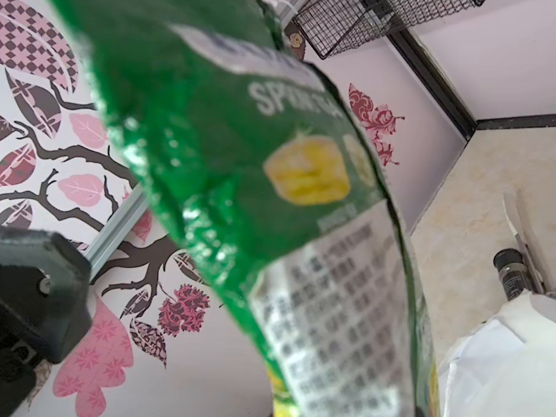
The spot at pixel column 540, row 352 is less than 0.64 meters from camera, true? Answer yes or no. Yes
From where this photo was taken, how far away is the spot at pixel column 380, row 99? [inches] 32.1 inches
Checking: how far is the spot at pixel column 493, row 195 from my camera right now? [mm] 679 millimeters
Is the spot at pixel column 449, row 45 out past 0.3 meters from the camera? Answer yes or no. Yes
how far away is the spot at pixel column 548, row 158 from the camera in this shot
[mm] 624 millimeters
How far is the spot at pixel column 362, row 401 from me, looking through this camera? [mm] 54 millimeters
